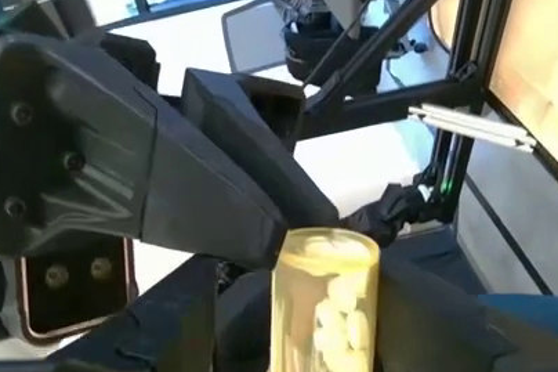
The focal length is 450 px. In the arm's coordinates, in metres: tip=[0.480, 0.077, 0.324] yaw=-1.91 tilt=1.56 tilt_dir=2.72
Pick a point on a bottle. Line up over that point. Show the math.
Bottle: pixel (328, 328)
Spot straight below the gripper: right of the picture
Offset right in the picture ≈ 0.007 m, after correcting for the viewing angle (in raw pixels, the point is left of the landing spot)
Offset up in the picture ≈ 0.017 m
Picture right, in the arm's axes = (cos(yaw), sin(yaw)) = (cos(-1.91), sin(-1.91)) = (-0.333, -0.943)
Picture up, in the arm's axes = (-sin(yaw), cos(yaw)) = (0.943, -0.333)
Move = offset right × picture right + offset up × picture up = 0.007 × (-0.333, -0.943) + 0.017 × (0.943, -0.333) = (0.014, -0.012) m
Target = tip + move = (0.480, 0.077) + (0.014, -0.012) = (0.494, 0.065) m
Length of the move = √(0.014² + (-0.012)²) = 0.018 m
Lined up before the move (within 0.02 m)? 0.018 < 0.02, so yes
